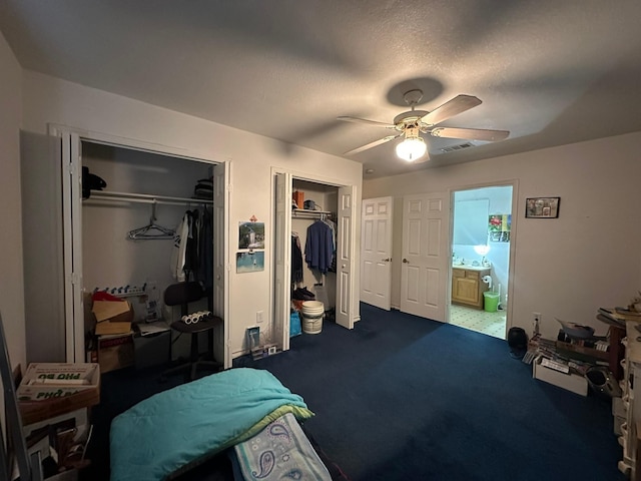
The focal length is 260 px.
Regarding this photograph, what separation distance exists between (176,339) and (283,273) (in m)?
1.32

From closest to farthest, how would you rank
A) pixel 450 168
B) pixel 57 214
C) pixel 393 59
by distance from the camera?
pixel 393 59 → pixel 57 214 → pixel 450 168

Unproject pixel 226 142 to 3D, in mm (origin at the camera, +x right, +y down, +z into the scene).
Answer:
(-968, -1009, 2707)

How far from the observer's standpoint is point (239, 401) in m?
1.35

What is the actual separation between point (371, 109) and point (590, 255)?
2.92 meters

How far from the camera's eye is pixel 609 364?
234 cm

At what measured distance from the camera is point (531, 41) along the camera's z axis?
4.57ft

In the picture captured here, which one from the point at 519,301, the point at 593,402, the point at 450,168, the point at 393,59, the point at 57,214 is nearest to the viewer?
the point at 393,59

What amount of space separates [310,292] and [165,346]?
6.81 feet

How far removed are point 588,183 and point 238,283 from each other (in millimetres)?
4021

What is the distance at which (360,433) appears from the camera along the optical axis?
1.89m

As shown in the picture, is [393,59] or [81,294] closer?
[393,59]

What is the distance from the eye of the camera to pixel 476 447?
1784 millimetres

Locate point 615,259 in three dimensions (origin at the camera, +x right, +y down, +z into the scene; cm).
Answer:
(310, 19, 275)

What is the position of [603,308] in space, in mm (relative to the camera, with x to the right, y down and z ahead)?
(3008, 719, 2785)

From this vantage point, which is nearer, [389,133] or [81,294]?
[81,294]

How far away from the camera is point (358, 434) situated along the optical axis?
1883mm

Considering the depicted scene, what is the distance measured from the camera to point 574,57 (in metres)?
1.50

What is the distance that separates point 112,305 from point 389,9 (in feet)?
10.5

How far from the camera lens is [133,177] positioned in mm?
2908

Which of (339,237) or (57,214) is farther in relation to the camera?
(339,237)

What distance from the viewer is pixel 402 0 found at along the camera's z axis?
1177 millimetres

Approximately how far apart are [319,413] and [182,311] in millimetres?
1829
